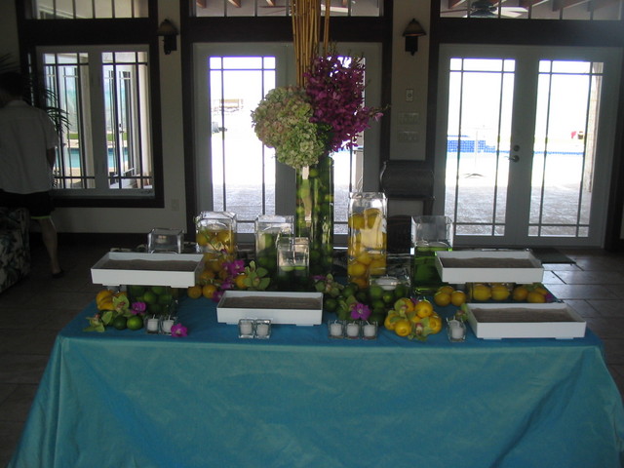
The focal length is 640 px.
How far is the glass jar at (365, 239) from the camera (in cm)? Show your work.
Endpoints: (366, 192), (365, 286)
Physical size ≈ 35.6 cm
Size in the image = √((366 − 365)² + (286 − 192)²) = 94 px
Distance from the camera = focal length × physical size / size in the image = 640 × 35.6 / 94 = 242.4 cm
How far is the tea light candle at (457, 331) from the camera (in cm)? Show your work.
Endpoints: (456, 319), (456, 341)
Physical size ≈ 6.6 cm
Size in the image = 341 − 319 = 22 px
Distance from the camera = focal length × physical size / size in the image = 640 × 6.6 / 22 = 192.0 cm
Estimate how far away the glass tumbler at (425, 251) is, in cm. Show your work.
Endpoints: (431, 215), (431, 294)
Physical size ≈ 30.0 cm
Size in the image = 294 − 215 = 79 px
Distance from the camera = focal length × physical size / size in the image = 640 × 30.0 / 79 = 243.0 cm
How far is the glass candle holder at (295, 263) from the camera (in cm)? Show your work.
Endpoints: (293, 236), (293, 291)
Physical size ≈ 19.8 cm
Size in the image = 291 − 236 = 55 px
Distance from the camera = focal length × physical size / size in the image = 640 × 19.8 / 55 = 230.4 cm
